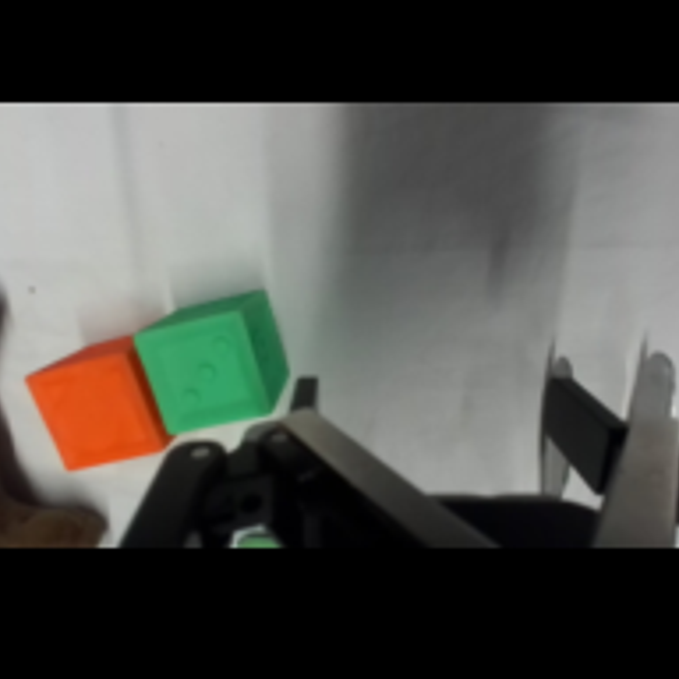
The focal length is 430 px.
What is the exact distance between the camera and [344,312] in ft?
0.805

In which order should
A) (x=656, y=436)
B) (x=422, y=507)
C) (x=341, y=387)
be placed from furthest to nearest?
(x=341, y=387) > (x=656, y=436) > (x=422, y=507)

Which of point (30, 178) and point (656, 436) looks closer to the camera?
point (656, 436)

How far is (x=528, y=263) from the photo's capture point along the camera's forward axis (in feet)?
0.759

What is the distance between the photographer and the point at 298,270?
241 mm

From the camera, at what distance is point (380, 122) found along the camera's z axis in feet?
0.717

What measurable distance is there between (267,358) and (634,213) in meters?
0.208

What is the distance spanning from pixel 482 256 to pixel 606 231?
6.6cm

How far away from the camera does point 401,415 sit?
26.0 cm

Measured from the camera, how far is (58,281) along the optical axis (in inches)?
9.93

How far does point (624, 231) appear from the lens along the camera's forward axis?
0.734 feet

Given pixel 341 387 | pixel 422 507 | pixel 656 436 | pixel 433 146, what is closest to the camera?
pixel 422 507

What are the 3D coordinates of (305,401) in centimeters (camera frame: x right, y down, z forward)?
(-1.0, 1.8, 12.6)

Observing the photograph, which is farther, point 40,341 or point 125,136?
point 40,341

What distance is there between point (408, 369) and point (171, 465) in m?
0.174

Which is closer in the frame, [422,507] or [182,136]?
[422,507]

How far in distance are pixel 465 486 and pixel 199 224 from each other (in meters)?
0.223

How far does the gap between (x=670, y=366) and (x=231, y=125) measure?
10.84 inches

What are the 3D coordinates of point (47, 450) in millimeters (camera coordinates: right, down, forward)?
(-189, 72, 283)

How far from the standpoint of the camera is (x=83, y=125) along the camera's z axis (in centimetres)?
23.0

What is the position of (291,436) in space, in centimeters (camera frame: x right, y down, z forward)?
(-1.2, 2.4, 10.5)

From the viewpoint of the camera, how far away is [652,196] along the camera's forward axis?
218 mm

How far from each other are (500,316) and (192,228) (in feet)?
0.589
